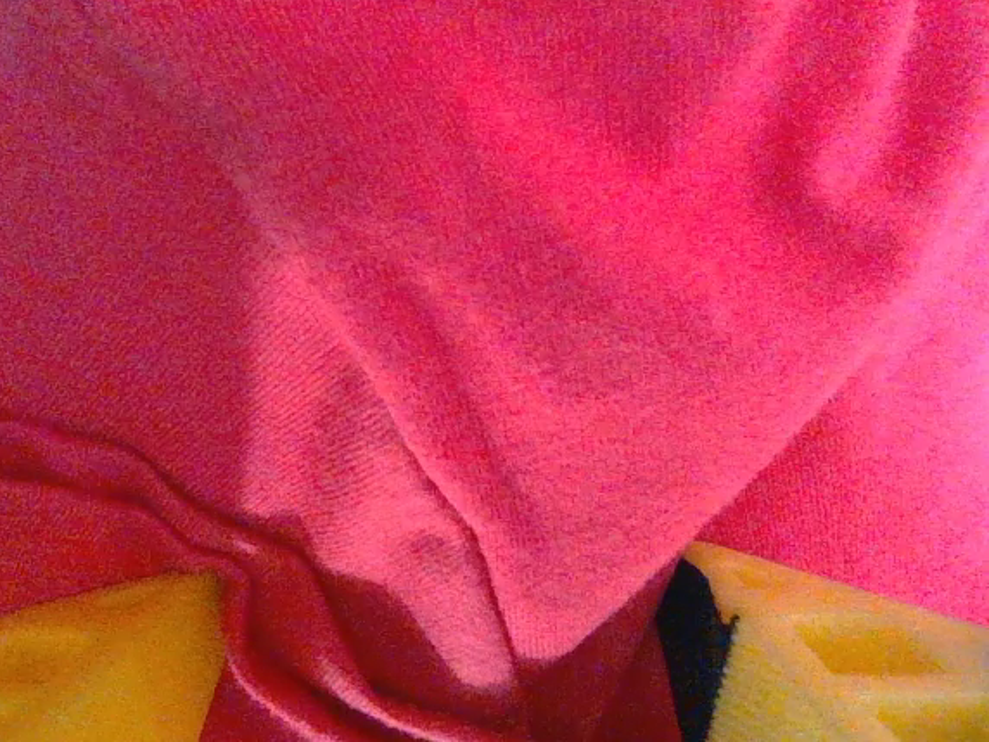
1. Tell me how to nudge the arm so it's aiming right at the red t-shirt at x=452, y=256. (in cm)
0.2 right; 4.6 up
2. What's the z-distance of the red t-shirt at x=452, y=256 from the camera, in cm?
7.7
